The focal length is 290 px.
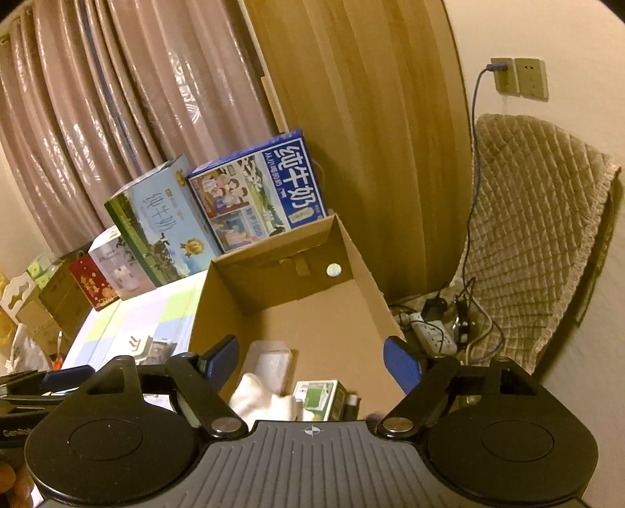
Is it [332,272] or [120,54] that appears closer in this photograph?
[332,272]

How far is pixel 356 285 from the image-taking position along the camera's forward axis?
49.2 centimetres

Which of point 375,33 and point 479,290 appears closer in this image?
point 375,33

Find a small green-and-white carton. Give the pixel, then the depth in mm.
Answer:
[318, 395], 308 mm

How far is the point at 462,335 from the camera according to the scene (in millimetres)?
634

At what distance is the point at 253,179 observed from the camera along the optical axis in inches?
24.02

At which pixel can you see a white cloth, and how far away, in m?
[258, 395], 0.302 m

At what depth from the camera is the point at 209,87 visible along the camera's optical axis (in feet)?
3.942

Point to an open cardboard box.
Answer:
(363,281)

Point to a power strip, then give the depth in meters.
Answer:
[434,332], 0.696 meters

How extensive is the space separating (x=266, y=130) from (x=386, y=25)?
0.940m

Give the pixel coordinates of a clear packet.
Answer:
(272, 360)

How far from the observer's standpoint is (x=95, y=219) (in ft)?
4.615

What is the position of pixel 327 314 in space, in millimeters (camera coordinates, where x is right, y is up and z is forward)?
(26, -69, 461)

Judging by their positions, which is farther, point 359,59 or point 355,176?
point 355,176

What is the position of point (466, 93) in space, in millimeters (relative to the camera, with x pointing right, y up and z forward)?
(425, 485, 612)

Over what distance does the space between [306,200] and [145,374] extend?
1.965 ft

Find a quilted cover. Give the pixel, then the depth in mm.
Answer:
(539, 235), 464 mm

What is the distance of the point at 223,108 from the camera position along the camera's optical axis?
128.5cm

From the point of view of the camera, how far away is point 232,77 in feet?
3.884

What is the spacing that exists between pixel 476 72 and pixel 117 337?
3.644 feet

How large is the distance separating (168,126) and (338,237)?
4.340ft

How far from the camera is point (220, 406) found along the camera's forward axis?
64 mm
